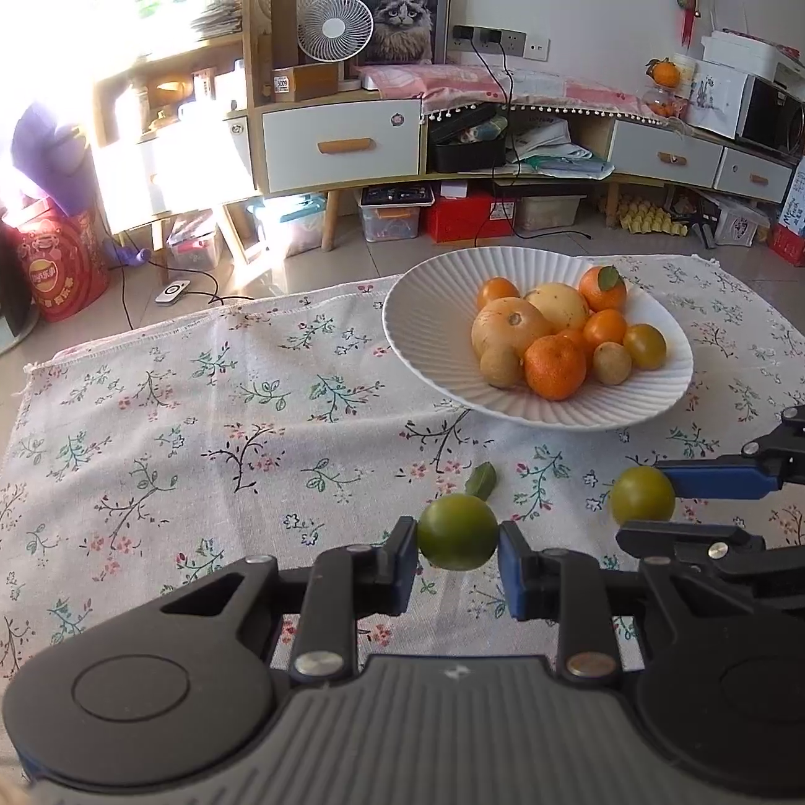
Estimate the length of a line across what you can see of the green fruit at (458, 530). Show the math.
Physical size ≈ 2.6 cm
Edge pixels: (458, 493), (458, 570)
Size in the image = 570 − 493 = 77 px
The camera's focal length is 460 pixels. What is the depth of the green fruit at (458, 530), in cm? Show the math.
Distance = focal length × physical size / size in the image = 460 × 2.6 / 77 = 15.5 cm
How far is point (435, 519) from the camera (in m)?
0.150
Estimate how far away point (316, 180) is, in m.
0.923
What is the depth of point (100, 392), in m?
0.279
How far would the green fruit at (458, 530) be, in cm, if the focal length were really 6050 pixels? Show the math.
Distance = focal length × physical size / size in the image = 6050 × 2.6 / 77 = 204.3 cm
